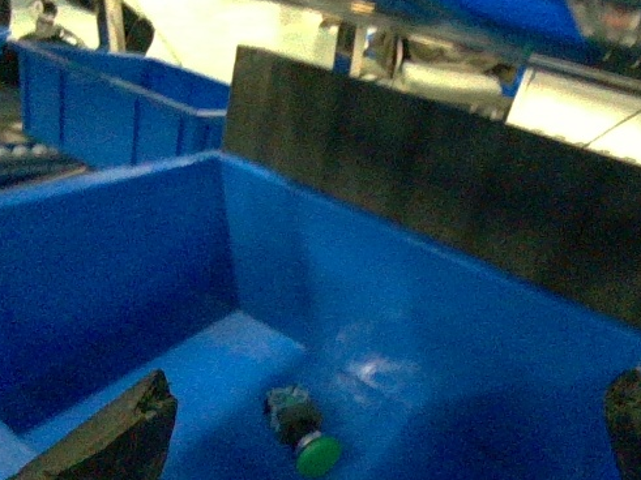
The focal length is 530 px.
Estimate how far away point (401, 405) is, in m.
0.505
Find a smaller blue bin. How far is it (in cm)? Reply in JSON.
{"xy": [77, 91], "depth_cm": 88.5}
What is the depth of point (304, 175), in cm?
50.9
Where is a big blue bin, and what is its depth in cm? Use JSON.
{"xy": [457, 378], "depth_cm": 46.8}
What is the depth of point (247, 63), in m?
0.513
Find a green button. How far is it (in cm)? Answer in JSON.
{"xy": [324, 450], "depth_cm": 40.7}
